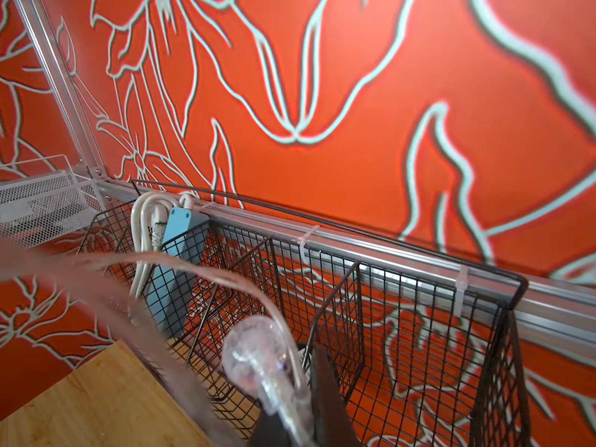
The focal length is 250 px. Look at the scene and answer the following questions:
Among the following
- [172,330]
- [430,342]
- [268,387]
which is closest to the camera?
[268,387]

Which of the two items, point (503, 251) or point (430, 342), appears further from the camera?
point (430, 342)

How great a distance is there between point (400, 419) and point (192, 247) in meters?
0.353

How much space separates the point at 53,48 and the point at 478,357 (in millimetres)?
881

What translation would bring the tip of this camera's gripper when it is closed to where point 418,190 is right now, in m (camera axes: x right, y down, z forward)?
(0.099, -0.075, 0.113)

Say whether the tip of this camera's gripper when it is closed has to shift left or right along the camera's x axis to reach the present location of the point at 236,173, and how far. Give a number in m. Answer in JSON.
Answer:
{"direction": "left", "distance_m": 0.087}

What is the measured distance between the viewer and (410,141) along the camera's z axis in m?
0.198

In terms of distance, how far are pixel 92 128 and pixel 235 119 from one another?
20.01 inches

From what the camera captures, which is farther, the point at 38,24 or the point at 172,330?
the point at 38,24

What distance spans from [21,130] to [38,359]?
1.660 feet

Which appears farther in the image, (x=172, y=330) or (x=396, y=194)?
(x=172, y=330)

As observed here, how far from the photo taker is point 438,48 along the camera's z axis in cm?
16.5

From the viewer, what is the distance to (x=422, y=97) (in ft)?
0.597

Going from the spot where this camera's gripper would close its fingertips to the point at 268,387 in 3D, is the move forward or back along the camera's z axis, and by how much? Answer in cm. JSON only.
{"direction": "back", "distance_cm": 3.0}

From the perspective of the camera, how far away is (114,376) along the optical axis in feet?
2.040

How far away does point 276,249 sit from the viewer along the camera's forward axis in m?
0.301

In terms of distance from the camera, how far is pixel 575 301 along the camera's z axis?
0.162 metres

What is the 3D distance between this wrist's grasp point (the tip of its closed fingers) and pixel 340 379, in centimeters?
22.3

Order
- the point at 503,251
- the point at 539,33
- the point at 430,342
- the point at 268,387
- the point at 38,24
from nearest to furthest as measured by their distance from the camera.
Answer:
the point at 268,387 → the point at 539,33 → the point at 503,251 → the point at 430,342 → the point at 38,24

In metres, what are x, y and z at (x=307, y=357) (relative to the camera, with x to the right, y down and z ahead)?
(0.006, 0.081, 0.166)

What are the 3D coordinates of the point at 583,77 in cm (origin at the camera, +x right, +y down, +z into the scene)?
(15.9, -7.5, 13.3)

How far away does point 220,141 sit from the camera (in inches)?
13.31

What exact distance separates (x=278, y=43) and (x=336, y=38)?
0.204ft

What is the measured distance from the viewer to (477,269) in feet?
0.625

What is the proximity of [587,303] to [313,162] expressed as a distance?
0.227 m

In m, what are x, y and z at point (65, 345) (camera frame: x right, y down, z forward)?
(-0.605, 0.297, 0.672)

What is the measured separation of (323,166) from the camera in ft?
0.843
